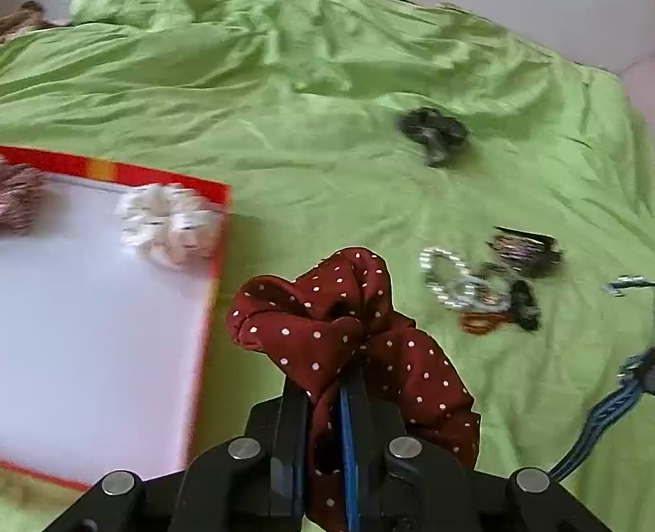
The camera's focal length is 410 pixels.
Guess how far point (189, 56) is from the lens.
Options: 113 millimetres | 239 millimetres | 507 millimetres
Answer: 507 millimetres
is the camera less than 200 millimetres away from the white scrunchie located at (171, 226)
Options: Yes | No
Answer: No
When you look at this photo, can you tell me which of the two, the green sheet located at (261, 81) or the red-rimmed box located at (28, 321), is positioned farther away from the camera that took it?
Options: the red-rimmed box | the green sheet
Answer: the green sheet
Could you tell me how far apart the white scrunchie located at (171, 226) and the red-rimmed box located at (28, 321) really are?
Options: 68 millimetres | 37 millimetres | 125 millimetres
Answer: 125 millimetres
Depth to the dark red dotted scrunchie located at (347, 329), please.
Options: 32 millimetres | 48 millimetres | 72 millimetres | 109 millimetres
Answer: 109 millimetres
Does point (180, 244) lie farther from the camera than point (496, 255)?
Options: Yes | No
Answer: No
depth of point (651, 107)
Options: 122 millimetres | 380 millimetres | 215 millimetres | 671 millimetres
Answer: 671 millimetres
